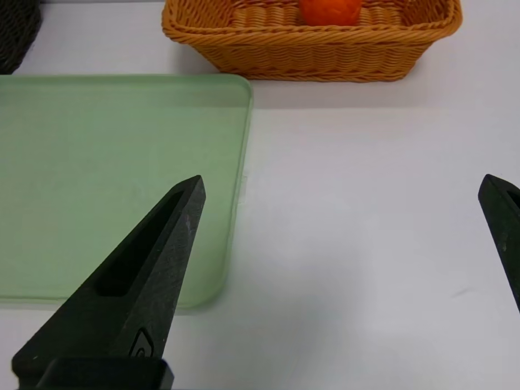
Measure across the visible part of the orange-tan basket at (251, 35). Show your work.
Actual size ≈ 24.6 cm
Edges: (174, 40), (435, 40)
Size in pixels = 435 - 174 = 261 px
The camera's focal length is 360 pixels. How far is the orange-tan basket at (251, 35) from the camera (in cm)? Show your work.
Distance = focal length · actual size / size in pixels = 360 · 24.6 / 261 = 33.9 cm
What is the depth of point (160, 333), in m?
0.084
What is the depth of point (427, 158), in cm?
36.5
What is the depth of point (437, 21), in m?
0.332
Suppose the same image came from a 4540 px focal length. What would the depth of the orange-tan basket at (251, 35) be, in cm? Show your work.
Distance = focal length · actual size / size in pixels = 4540 · 24.6 / 261 = 427.9 cm
